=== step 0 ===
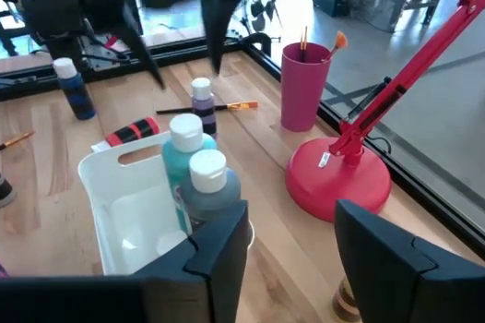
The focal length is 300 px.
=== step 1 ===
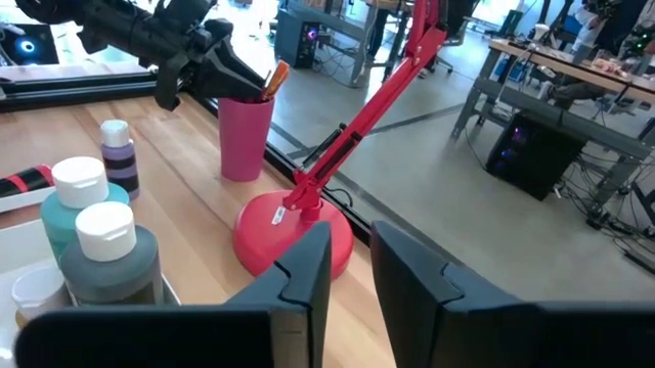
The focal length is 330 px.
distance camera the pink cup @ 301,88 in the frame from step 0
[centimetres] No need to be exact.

46

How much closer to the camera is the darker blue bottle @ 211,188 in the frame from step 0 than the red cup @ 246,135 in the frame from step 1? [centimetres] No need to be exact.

22

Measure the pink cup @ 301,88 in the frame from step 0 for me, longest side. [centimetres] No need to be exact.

13

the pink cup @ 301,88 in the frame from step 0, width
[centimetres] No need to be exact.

6

